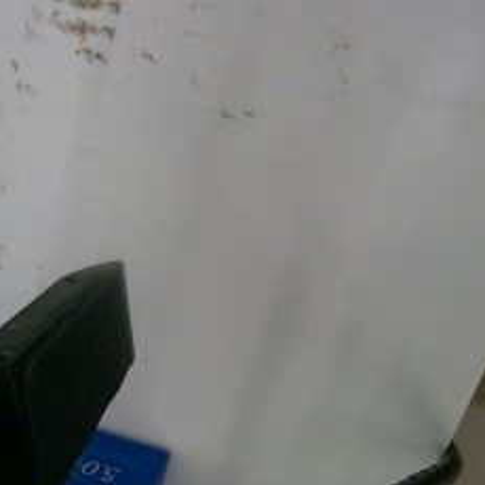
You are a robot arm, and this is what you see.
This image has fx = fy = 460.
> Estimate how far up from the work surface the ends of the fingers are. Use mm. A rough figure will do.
111 millimetres
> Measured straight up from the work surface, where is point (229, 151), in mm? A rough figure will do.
0 millimetres
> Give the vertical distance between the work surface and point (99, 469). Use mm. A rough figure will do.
28 millimetres
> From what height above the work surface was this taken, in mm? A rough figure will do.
221 millimetres
